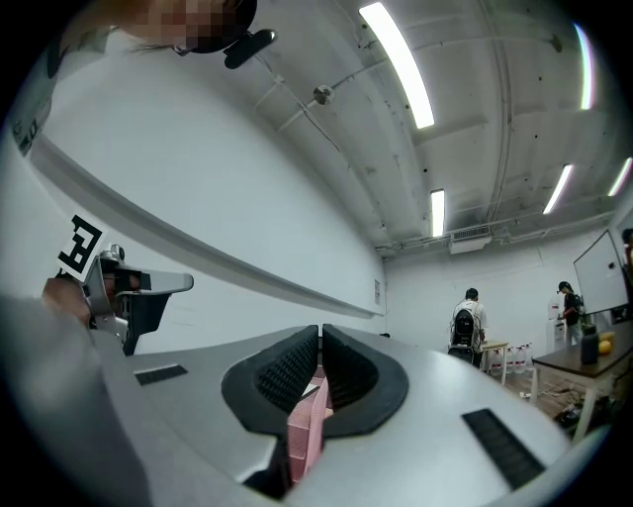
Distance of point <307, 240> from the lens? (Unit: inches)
About 64.8 in
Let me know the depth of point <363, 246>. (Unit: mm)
About 3096 mm
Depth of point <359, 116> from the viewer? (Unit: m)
About 1.472 m
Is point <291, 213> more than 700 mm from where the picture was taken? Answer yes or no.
Yes
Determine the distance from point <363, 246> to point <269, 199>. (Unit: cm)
About 230.8 cm
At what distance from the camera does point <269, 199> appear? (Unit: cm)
About 130.6 cm
